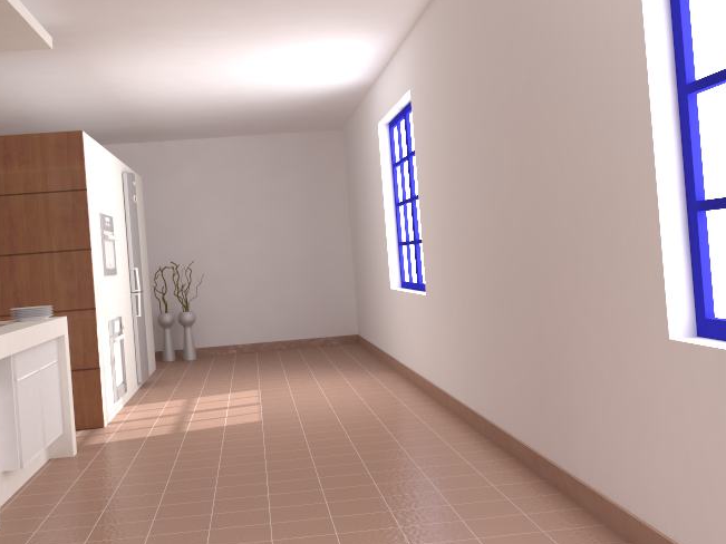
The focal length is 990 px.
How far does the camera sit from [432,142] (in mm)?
6201

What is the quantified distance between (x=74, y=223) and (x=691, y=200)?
470cm

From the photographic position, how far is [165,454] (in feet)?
18.1

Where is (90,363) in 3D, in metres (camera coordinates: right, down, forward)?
(-1.82, 0.61, 6.60)

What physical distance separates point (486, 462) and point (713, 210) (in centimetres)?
224

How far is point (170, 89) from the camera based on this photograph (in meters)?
8.07

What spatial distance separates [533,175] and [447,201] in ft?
5.84

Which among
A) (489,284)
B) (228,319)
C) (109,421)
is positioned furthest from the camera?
(228,319)

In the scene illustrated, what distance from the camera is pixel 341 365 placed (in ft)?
30.6

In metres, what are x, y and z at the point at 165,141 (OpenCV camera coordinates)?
(-2.27, -1.51, 11.28)

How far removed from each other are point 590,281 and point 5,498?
2888mm

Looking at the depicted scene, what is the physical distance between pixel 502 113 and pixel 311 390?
373cm

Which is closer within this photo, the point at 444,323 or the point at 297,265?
the point at 444,323

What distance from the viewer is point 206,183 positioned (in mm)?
11336

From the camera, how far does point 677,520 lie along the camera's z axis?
2.96 m

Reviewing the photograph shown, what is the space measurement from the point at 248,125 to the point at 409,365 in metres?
3.89

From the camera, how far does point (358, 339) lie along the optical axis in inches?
451

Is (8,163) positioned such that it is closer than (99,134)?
Yes

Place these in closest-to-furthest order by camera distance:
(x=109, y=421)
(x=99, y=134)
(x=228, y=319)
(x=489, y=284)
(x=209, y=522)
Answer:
(x=209, y=522) → (x=489, y=284) → (x=109, y=421) → (x=99, y=134) → (x=228, y=319)

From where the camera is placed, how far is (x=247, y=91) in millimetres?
8465

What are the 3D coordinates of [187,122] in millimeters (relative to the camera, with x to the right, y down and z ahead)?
(-1773, -1519, 9941)

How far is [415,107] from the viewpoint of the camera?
21.9 feet
